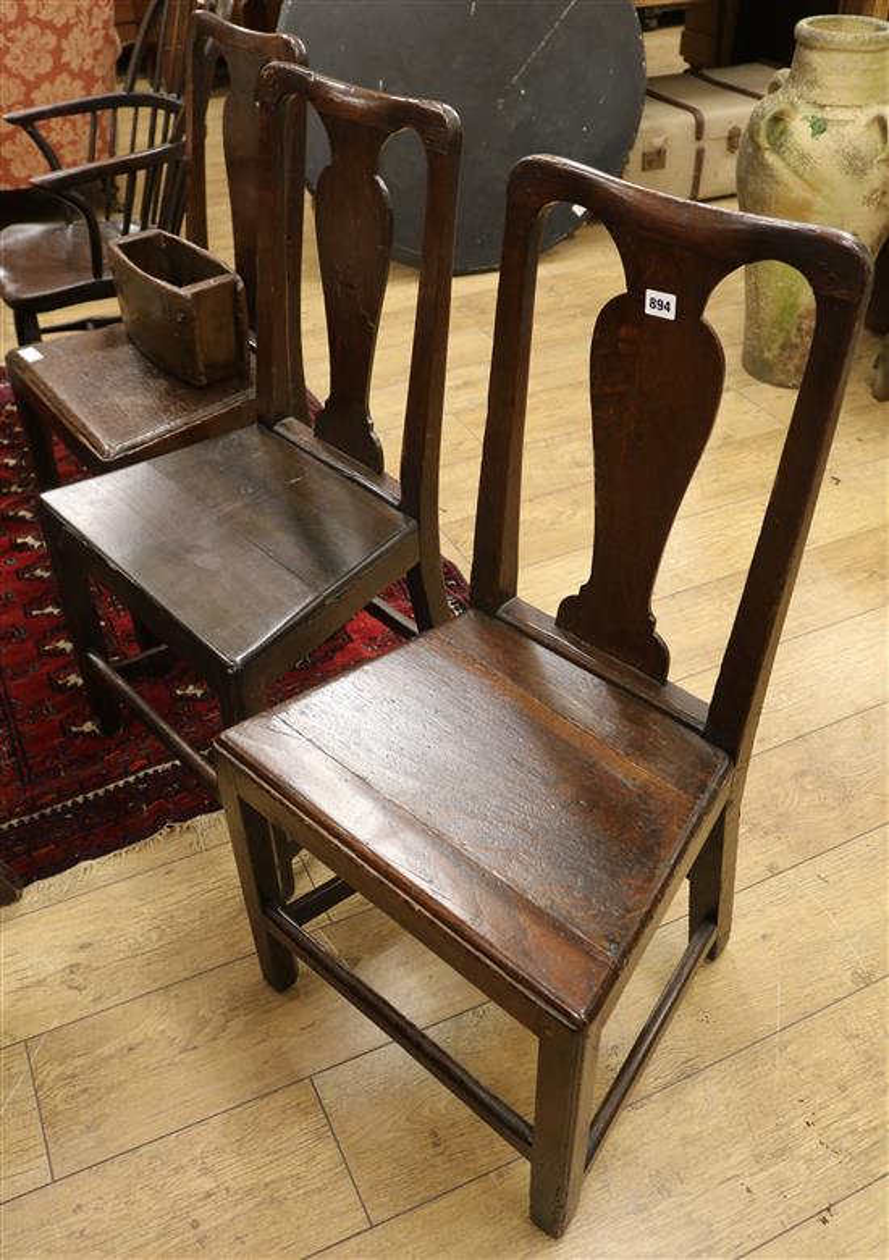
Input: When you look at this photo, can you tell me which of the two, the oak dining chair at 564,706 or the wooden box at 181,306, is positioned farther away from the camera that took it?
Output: As for the oak dining chair at 564,706 and the wooden box at 181,306, the farther away is the wooden box.
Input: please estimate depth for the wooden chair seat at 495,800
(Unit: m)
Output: From where the picture was taken, the wooden chair seat at 495,800 is about 1.63 m away.
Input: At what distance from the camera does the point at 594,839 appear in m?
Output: From where the picture was taken, the point at 594,839 is about 1.59 m away.
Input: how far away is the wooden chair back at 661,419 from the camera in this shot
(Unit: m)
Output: The wooden chair back at 661,419 lies at roughly 1.60 m from the camera.
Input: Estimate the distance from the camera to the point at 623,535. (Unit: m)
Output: Relative to the camera, the point at 623,535 sits at a depth of 1.68 m.
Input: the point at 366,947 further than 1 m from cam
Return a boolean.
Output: true
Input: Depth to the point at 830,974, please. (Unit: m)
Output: The camera sees the point at 830,974 at a depth of 1.96 m.
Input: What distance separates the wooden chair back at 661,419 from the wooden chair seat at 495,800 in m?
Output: The distance of the wooden chair back at 661,419 from the wooden chair seat at 495,800 is about 0.40 m.
